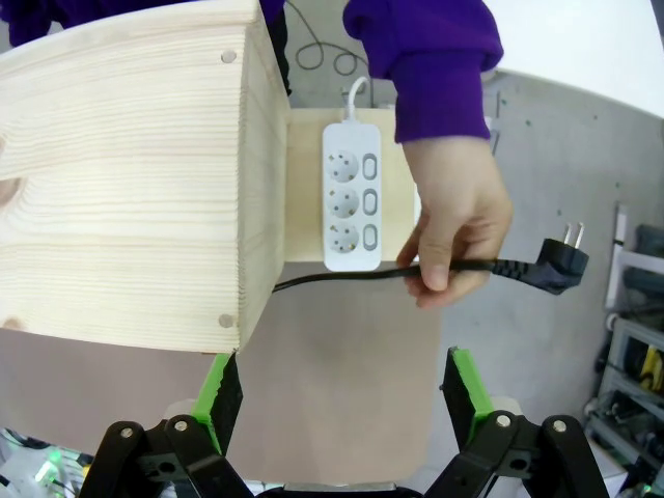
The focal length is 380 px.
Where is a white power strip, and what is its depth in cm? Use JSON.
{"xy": [351, 142], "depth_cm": 42.6}
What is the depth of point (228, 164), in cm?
18.3
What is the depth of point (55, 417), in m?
0.56
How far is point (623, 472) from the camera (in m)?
1.20
